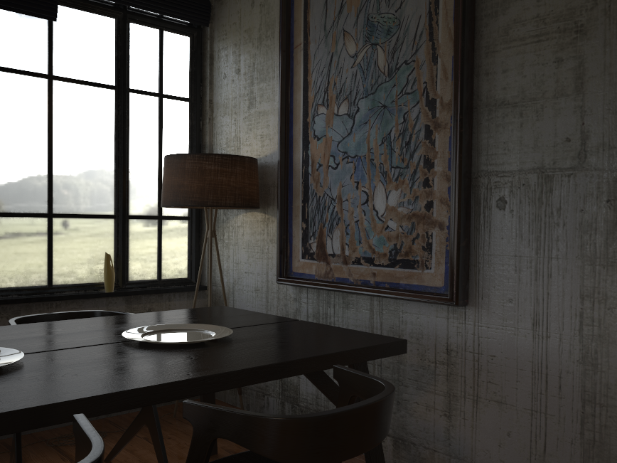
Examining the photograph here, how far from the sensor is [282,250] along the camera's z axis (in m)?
4.74

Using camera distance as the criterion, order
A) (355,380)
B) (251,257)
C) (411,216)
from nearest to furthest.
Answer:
(355,380) → (411,216) → (251,257)

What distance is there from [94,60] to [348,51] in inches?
82.5

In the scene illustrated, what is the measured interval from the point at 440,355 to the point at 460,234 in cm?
78

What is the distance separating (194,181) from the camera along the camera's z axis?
4.55m

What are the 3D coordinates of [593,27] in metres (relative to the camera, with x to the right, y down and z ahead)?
(1.41, -1.01, 3.10)

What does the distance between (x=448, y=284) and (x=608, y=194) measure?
0.97 m

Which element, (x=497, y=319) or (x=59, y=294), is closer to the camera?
(x=497, y=319)

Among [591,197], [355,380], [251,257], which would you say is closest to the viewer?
[355,380]

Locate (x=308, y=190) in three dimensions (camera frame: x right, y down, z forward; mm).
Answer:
(4, -294, 4585)

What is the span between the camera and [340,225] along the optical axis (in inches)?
171

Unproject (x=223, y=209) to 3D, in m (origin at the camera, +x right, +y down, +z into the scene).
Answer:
(-0.74, -0.19, 5.51)

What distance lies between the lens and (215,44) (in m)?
5.60

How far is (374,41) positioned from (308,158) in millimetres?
957

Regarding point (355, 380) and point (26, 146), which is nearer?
point (355, 380)

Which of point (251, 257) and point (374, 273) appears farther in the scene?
point (251, 257)

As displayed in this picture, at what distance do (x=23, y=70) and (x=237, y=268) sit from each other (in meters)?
2.20

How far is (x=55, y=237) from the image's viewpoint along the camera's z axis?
485 cm

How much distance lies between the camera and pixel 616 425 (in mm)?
2998

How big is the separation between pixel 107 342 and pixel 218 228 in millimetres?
2681

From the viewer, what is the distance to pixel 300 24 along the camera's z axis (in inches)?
183

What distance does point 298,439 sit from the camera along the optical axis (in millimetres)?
1874

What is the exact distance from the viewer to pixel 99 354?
2.67 metres
